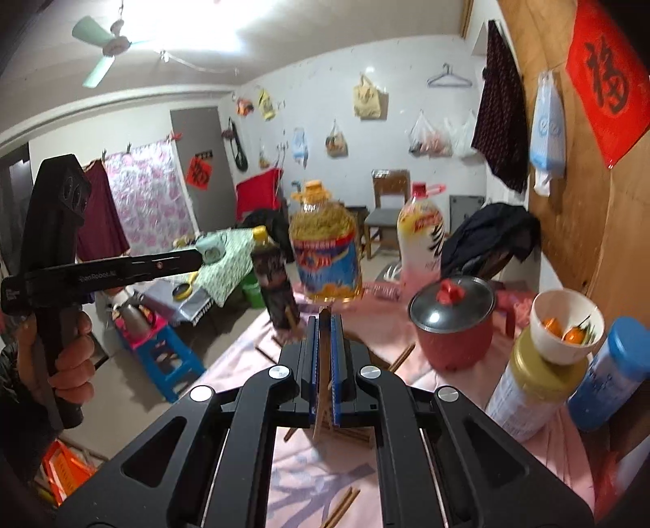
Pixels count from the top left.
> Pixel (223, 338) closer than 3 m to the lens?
Yes.
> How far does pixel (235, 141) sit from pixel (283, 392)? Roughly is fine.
About 3.4 m.
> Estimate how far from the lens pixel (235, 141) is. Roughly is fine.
About 2.8 m.
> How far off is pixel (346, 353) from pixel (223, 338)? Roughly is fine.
About 1.9 m.
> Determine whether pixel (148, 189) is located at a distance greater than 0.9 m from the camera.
Yes.
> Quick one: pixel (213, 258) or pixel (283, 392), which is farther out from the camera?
Pixel (213, 258).
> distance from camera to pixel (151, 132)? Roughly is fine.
About 1.9 m.
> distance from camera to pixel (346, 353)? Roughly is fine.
About 0.1 m.
